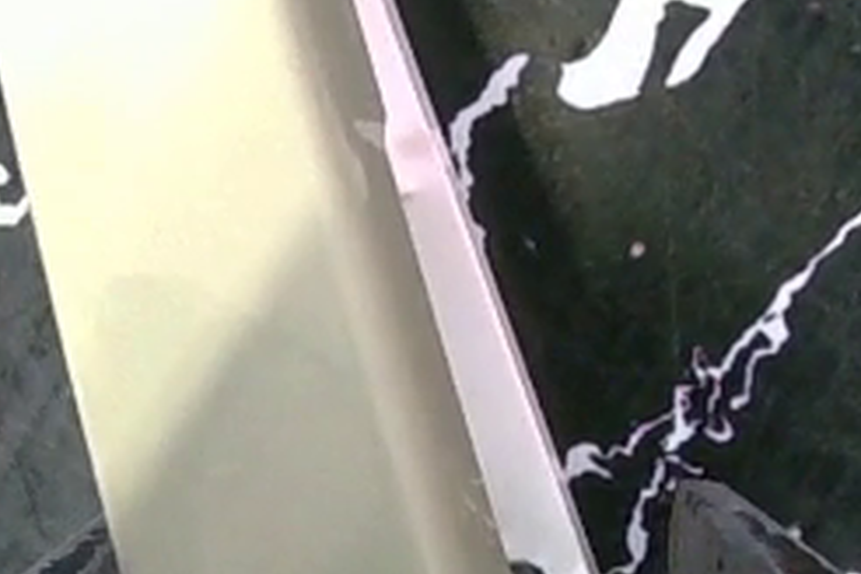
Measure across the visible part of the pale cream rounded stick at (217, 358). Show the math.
Actual size: about 2.9 cm
Opposite edges: (77, 398), (424, 301)
Size in the image = sqrt((424 - 77)^2 + (398 - 301)^2) = 360 px
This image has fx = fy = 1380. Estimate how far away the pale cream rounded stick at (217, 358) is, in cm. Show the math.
Depth = focal length * actual size / size in the image = 1380 * 2.9 / 360 = 11.1 cm
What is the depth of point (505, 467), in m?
0.153
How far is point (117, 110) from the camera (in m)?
0.112
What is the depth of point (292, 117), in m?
0.109
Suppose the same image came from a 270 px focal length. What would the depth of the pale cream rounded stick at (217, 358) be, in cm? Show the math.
Depth = focal length * actual size / size in the image = 270 * 2.9 / 360 = 2.2 cm
